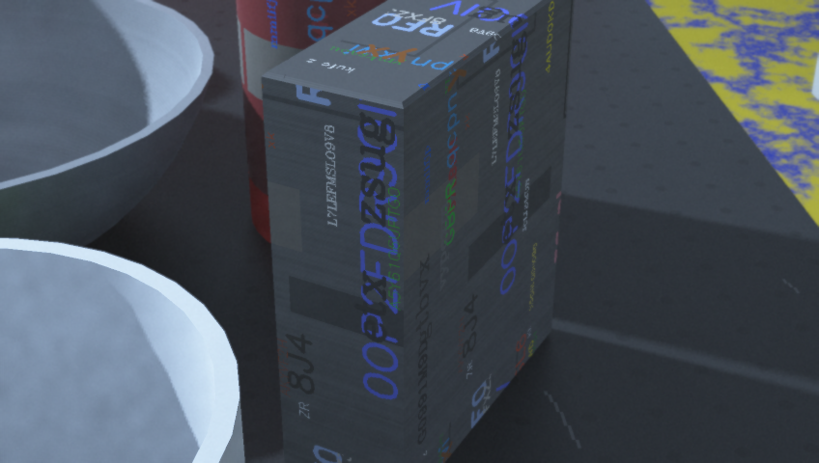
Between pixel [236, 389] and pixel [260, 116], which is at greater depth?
Pixel [260, 116].
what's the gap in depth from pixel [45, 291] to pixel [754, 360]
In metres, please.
About 0.111 m.
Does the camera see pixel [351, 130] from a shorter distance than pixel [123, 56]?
Yes.
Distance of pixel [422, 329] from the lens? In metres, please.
About 0.240 m.
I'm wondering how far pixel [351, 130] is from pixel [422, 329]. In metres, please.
About 0.044 m.
